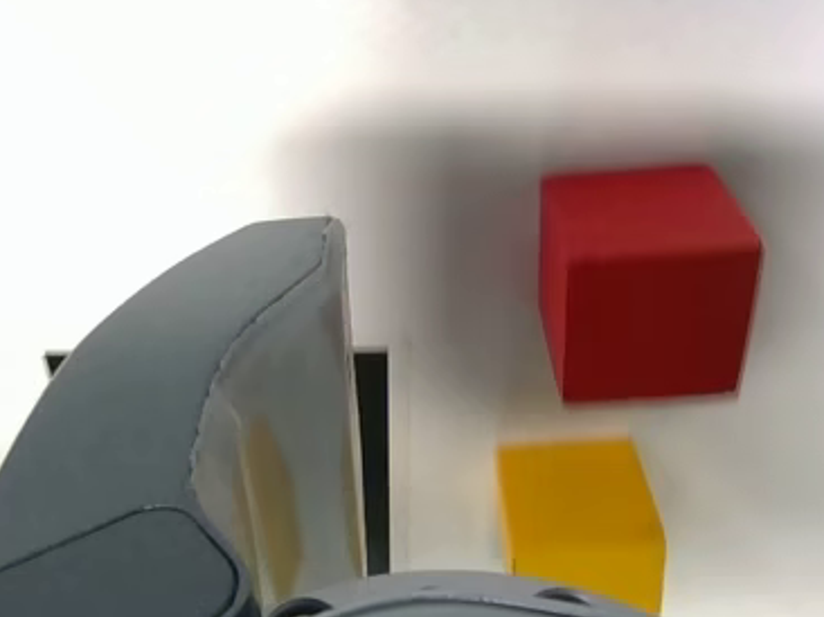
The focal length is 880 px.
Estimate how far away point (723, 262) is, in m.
0.185
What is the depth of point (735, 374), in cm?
20.1
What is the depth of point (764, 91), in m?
0.199
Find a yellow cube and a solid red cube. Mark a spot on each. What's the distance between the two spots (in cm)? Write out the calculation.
Yellow cube: at (577, 507), depth: about 24.4 cm
Solid red cube: at (651, 248), depth: about 18.5 cm
Difference across the image: about 6.8 cm
Depth difference = 24.4 - 18.5 = 5.9 cm
Total distance = sqrt(difference across the image^2 + depth difference^2) = sqrt(6.8^2 + 5.9^2) = 9.0 cm
